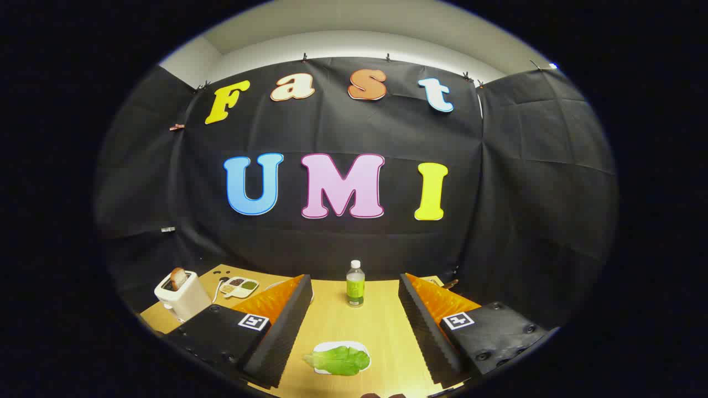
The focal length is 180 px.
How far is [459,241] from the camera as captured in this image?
830 millimetres

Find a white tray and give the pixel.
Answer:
[361, 347]

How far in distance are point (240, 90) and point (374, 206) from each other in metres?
1.111

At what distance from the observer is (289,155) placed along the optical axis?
0.739 metres

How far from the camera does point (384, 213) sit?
2.580ft

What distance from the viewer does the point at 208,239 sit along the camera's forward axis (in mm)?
796

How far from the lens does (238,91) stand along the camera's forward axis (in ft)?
2.230

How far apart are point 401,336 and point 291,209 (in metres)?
0.708

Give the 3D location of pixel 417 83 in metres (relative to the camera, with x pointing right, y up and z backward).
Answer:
(0.318, 0.755, -0.716)

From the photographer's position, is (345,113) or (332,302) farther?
(345,113)

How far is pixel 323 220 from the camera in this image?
77.8cm

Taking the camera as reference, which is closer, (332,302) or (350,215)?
(332,302)

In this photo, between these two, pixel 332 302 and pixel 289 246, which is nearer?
pixel 332 302

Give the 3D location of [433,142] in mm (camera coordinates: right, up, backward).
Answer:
(357, 345, -759)

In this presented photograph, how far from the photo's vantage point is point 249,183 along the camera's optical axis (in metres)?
0.745

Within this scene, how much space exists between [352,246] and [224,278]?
67.1 centimetres

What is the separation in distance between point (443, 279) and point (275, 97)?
1452 mm

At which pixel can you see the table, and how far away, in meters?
(381, 325), 0.444 meters

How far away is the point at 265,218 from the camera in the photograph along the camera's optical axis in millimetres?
770
